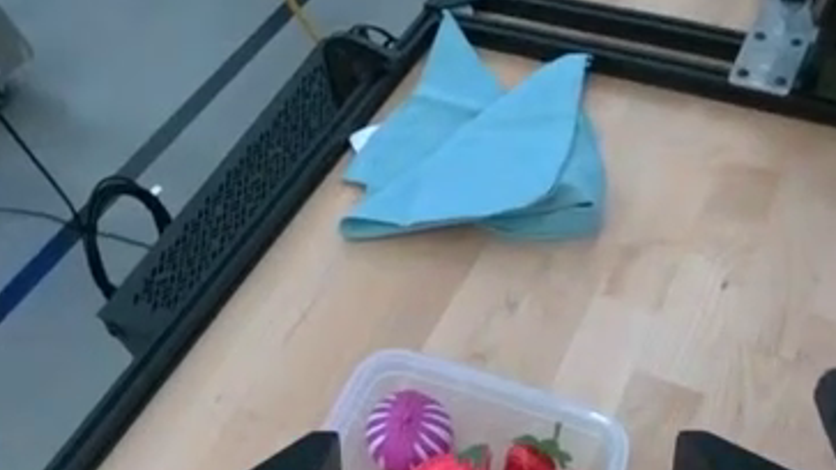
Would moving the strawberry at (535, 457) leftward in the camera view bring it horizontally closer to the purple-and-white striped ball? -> Yes
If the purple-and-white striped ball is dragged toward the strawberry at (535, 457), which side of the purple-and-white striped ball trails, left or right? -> Left
